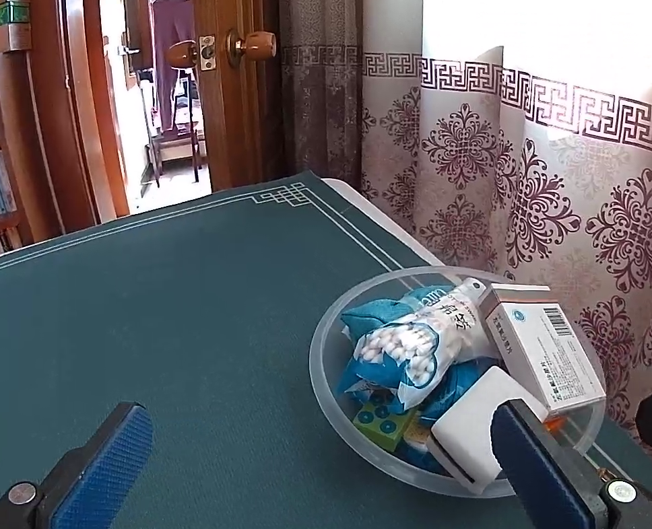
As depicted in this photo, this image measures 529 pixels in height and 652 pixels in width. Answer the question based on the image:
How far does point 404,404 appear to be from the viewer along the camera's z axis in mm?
211

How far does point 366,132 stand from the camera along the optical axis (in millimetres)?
829

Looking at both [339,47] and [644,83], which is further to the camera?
[339,47]

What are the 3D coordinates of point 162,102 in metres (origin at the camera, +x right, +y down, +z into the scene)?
(-1.046, -1.053, 2.388)

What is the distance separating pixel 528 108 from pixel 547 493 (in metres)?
0.408

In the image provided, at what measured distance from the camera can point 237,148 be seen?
2.315 ft

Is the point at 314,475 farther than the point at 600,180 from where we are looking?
No

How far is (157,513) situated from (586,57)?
521 millimetres

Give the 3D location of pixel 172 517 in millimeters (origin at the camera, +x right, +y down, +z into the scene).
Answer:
(-96, 156, 210)

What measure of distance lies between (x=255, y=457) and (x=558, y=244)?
0.366m

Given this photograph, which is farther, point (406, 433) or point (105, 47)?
point (105, 47)

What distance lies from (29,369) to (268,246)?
29.5 cm

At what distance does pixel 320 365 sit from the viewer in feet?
0.914

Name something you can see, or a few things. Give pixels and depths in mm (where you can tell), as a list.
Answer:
- open door (234, 12): 611 mm
- clear plastic bowl (316, 369)
- green toy brick (382, 419)
- white foam block (469, 429): 193 mm
- patterned curtain (591, 214): 374 mm
- white medicine box (543, 348): 239 mm

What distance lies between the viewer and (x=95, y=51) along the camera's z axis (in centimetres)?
182.4

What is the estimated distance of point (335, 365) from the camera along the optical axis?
29.5cm

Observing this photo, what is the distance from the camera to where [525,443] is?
8.6 cm

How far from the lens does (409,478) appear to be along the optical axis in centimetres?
20.5
